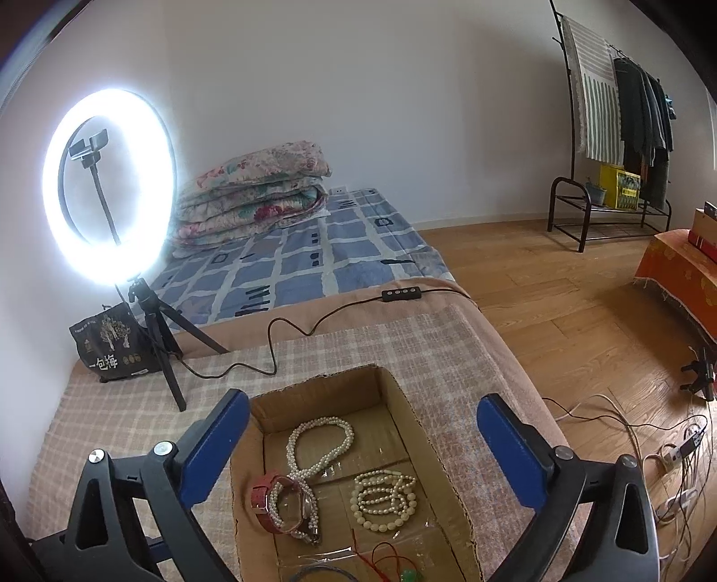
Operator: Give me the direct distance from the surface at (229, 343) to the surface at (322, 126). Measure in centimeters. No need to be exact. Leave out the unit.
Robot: 126
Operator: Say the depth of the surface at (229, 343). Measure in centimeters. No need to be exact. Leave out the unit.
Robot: 45
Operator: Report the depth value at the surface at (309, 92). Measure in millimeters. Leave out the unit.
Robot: 1061
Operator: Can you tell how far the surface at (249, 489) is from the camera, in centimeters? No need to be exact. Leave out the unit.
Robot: 20
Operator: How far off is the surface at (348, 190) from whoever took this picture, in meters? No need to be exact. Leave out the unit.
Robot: 1.41
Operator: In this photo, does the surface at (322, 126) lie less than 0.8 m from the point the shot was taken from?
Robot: no
